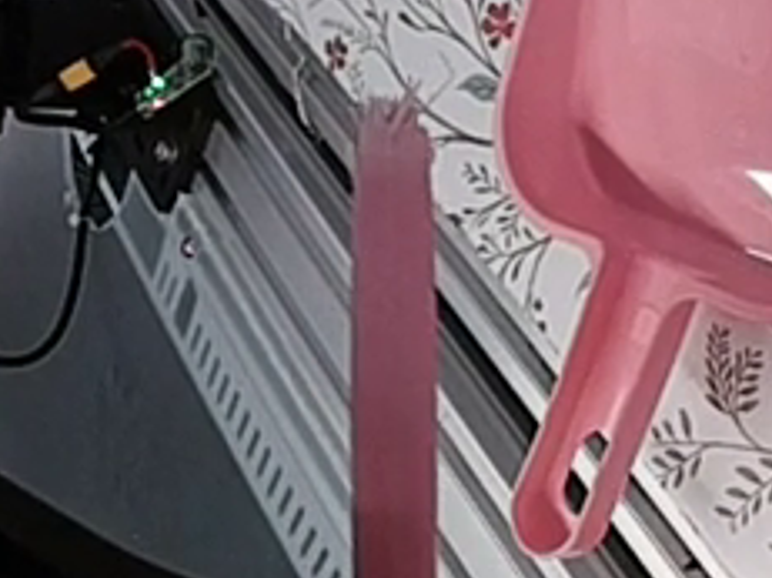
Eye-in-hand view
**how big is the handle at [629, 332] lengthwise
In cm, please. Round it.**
Roughly 8 cm at its longest.

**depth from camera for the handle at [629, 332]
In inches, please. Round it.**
The depth is 11 in.

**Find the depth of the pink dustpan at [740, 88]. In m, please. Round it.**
Estimated at 0.29 m.

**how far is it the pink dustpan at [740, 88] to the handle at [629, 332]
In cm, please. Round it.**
About 7 cm.

